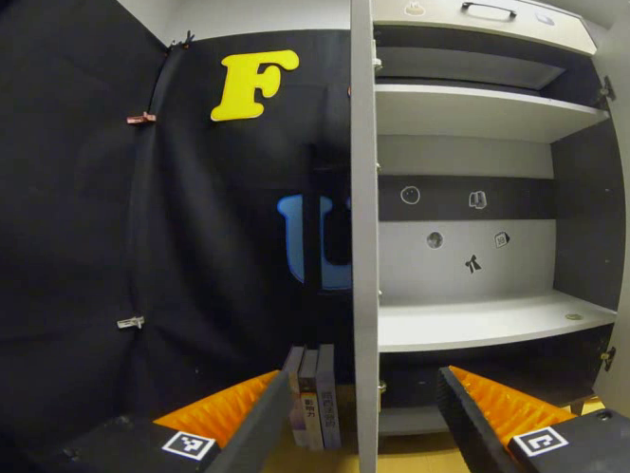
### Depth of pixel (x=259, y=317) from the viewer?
90.8 centimeters.

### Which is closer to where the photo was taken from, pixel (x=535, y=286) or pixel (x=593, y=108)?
Pixel (x=593, y=108).

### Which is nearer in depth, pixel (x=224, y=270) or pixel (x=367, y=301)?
Pixel (x=367, y=301).

